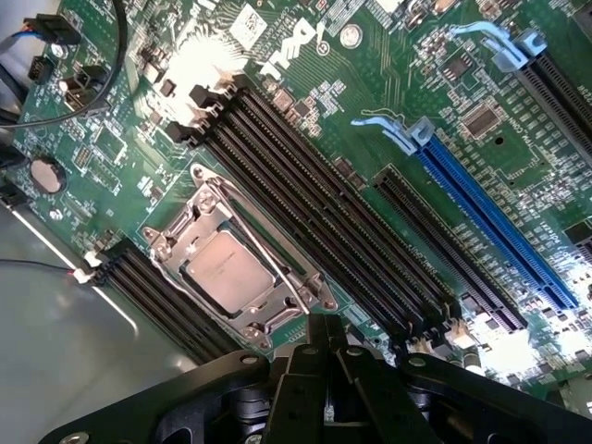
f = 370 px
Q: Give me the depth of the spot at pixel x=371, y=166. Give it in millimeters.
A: That's 155 millimeters.
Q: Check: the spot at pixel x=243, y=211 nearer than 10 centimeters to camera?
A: no
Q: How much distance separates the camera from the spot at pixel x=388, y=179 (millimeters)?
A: Close to 144 millimeters.
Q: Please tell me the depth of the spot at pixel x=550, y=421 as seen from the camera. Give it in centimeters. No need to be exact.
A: That's 8 centimeters.
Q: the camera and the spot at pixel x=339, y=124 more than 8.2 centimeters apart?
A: yes
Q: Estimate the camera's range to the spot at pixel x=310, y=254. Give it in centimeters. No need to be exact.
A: That's 18 centimeters.
